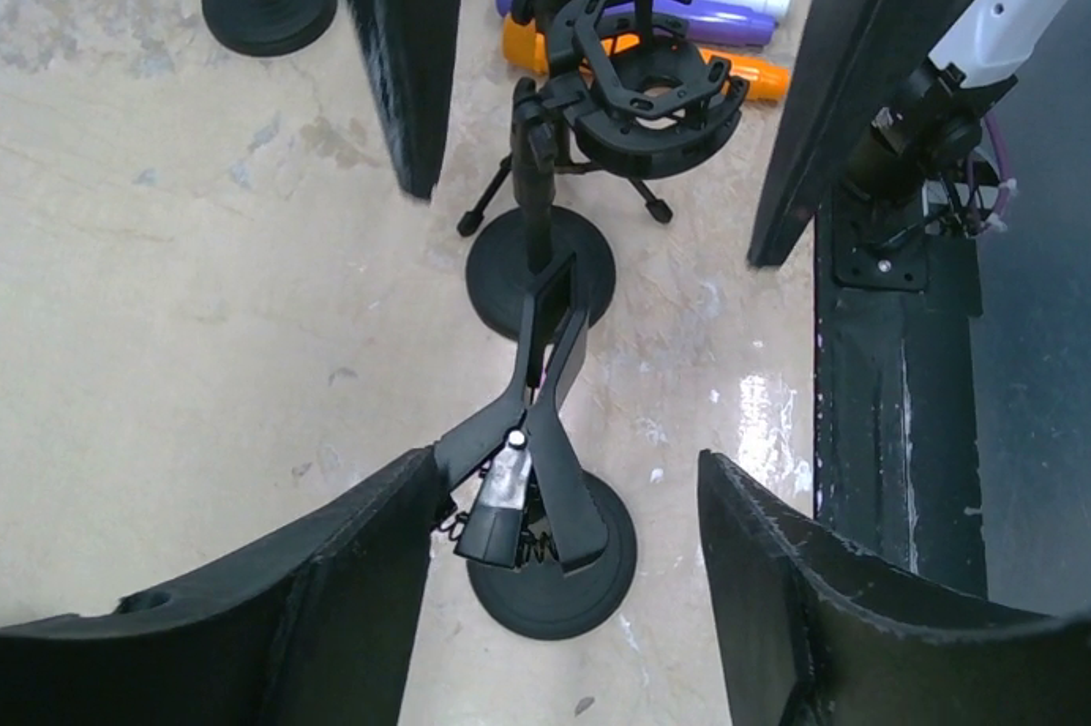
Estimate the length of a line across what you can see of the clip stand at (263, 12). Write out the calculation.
True size: about 10.8 cm
Edges: (202, 12), (333, 12)
Size in pixels = 333 - 202 = 131 px
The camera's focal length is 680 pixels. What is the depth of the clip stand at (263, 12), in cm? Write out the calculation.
Distance from the camera = focal length * true size / size in pixels = 680 * 10.8 / 131 = 56.1 cm
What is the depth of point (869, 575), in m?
0.081
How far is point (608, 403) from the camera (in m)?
0.479
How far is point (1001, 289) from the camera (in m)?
0.513
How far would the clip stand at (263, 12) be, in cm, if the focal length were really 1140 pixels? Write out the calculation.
Distance from the camera = focal length * true size / size in pixels = 1140 * 10.8 / 131 = 94.0 cm
